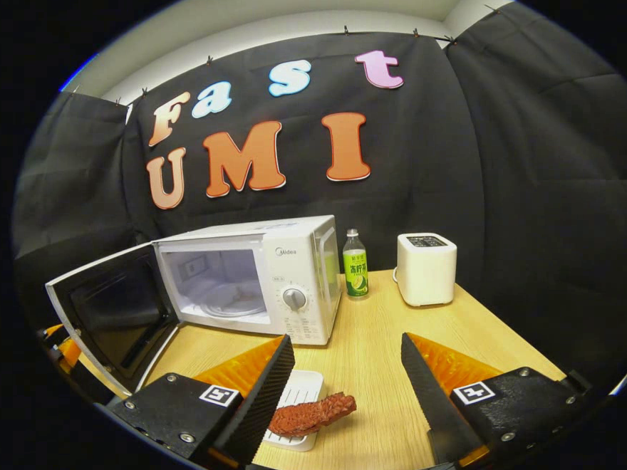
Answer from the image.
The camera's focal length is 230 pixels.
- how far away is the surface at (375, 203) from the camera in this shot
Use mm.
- 773 millimeters
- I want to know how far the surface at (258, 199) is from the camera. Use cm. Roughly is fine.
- 84 centimeters
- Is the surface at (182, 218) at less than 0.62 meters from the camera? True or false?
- false
